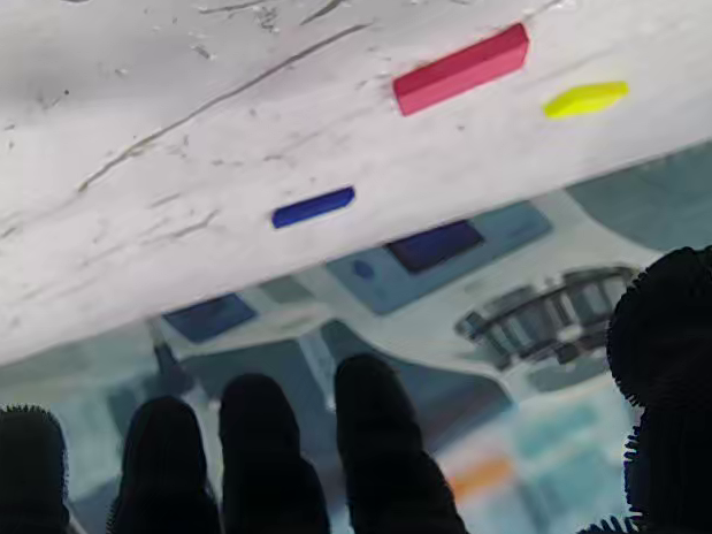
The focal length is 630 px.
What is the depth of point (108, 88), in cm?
13.4
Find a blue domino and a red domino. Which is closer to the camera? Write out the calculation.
Blue domino: pixel (331, 205), depth: about 31.2 cm
Red domino: pixel (489, 59), depth: about 18.9 cm
Compare the depths: 18.9 < 31.2
Closer to the camera: red domino
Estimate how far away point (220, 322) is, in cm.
71.0
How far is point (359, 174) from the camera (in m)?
0.283
